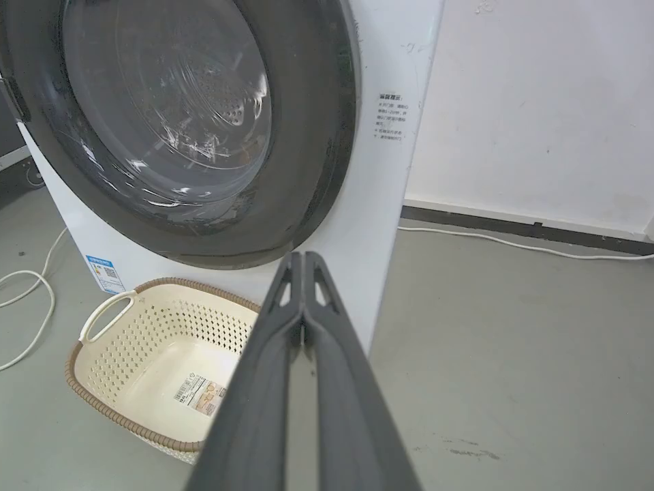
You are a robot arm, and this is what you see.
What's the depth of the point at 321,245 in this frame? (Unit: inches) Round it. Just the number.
19
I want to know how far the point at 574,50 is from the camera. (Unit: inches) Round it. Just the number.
28
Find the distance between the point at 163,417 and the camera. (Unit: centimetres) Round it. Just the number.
54
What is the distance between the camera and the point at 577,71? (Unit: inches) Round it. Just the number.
29
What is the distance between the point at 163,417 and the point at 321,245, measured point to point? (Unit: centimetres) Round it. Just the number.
40
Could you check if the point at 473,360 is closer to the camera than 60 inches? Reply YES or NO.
YES.
